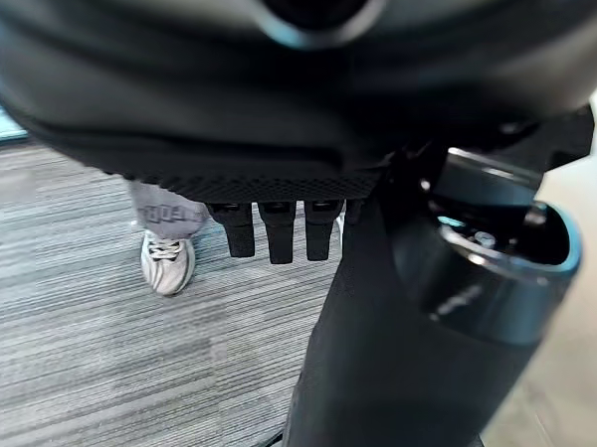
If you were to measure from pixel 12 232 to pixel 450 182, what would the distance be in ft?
3.054

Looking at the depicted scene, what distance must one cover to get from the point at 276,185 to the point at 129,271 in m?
0.714

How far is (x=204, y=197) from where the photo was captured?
9.1 cm

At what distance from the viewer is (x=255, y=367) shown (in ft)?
2.021

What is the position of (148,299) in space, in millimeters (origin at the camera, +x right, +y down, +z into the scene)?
(-323, 164, 656)

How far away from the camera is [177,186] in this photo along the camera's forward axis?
8.0 cm

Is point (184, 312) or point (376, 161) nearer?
point (376, 161)

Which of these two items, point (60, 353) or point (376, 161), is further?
point (60, 353)

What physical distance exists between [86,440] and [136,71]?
0.721m

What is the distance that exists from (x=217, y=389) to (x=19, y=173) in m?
0.734

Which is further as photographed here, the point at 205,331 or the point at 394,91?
the point at 205,331

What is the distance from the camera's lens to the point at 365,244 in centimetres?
7.0

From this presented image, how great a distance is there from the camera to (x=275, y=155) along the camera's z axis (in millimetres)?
61

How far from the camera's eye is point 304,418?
10.1 centimetres

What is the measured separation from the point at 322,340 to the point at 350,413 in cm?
2.0

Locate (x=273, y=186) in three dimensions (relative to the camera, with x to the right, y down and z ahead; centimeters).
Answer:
(-0.7, -1.0, 8.1)

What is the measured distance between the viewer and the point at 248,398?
0.590m

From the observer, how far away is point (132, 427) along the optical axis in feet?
1.796

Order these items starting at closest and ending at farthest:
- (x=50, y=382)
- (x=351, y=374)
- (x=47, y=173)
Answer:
(x=351, y=374)
(x=50, y=382)
(x=47, y=173)

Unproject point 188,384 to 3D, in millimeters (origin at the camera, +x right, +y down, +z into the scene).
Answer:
(-214, 316, 589)

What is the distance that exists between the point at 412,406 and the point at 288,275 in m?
0.652

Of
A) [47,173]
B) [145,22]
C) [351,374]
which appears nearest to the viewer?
[145,22]

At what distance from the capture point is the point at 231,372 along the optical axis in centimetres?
60.8
